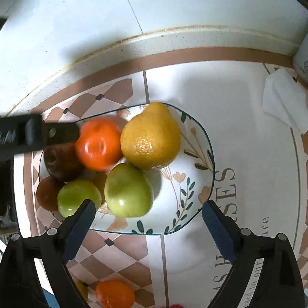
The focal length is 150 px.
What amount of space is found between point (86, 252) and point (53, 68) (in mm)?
354

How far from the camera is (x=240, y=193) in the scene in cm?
16.1

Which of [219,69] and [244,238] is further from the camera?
[219,69]

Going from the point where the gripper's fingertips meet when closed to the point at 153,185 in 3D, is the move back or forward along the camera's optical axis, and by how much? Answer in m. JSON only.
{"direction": "forward", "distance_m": 0.052}

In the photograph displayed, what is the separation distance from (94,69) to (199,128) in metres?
0.225

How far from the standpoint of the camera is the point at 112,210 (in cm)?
14.4

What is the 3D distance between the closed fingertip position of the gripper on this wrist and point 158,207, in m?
0.051

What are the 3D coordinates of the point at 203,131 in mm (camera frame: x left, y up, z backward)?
(-54, 24, -154)

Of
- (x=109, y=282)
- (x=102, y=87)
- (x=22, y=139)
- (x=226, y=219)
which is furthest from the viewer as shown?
(x=102, y=87)

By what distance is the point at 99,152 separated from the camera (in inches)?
6.07

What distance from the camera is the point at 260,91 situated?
0.559 ft

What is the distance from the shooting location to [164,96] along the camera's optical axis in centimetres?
20.3

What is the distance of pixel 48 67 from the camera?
0.193 metres

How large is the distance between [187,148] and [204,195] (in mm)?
59

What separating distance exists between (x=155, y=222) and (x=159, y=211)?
0.015 metres

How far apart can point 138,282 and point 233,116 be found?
0.291m

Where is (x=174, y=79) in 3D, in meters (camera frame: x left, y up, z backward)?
(-0.032, 0.114, -0.204)

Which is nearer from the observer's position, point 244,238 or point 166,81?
point 244,238

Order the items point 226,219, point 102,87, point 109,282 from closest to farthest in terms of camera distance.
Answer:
point 226,219 < point 109,282 < point 102,87

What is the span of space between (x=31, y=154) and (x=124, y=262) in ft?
1.012

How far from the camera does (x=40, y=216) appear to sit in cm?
22.8

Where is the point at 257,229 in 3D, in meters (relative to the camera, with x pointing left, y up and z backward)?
(-0.145, -0.101, -0.145)

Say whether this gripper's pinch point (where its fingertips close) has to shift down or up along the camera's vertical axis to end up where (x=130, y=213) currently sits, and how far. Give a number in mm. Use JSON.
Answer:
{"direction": "down", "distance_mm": 20}

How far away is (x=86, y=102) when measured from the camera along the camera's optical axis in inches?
9.22

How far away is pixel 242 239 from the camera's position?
0.060m

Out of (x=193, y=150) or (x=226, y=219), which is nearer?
(x=226, y=219)

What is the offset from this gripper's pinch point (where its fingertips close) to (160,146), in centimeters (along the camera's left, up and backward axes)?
(-1.0, 4.9, -0.4)
